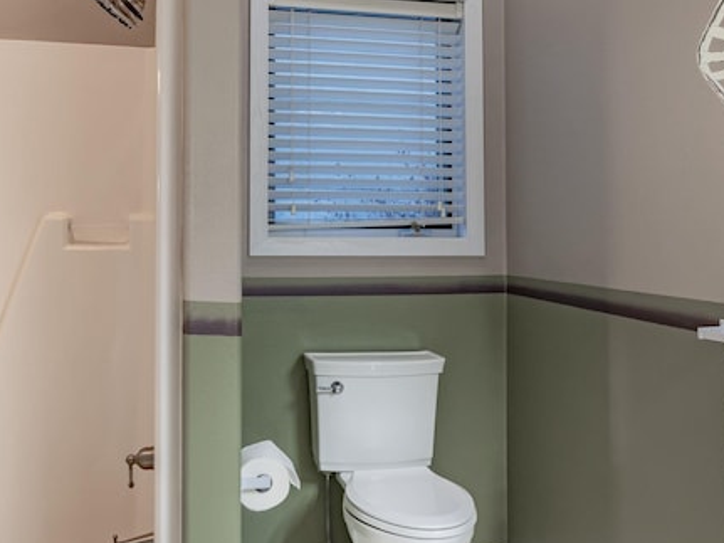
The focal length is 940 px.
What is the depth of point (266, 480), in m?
2.254
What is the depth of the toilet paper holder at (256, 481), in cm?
224.2
